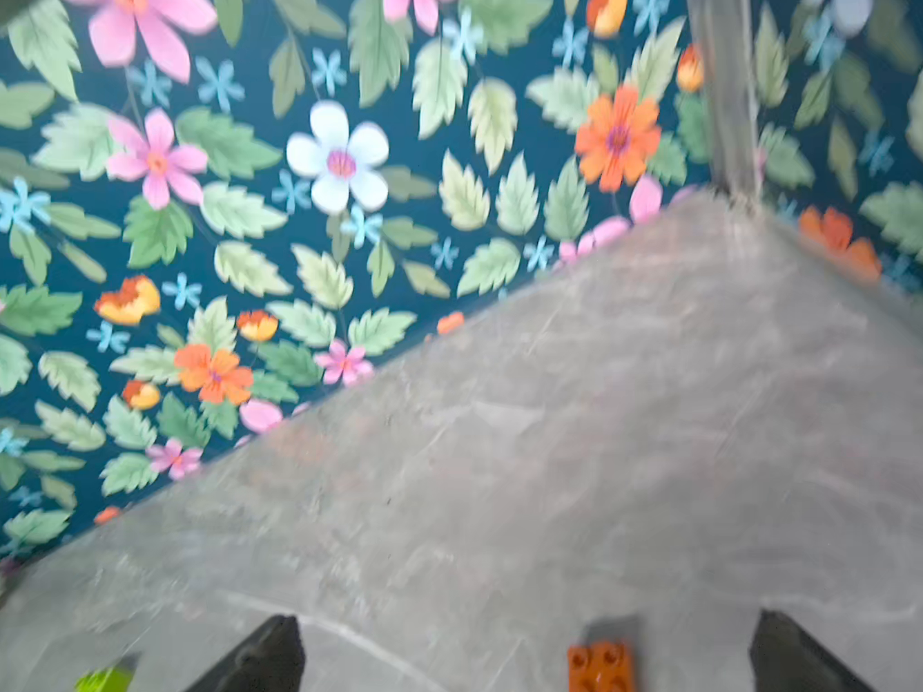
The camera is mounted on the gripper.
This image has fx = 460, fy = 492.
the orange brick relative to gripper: 4.2 cm right, 14.4 cm down, 8.6 cm forward.
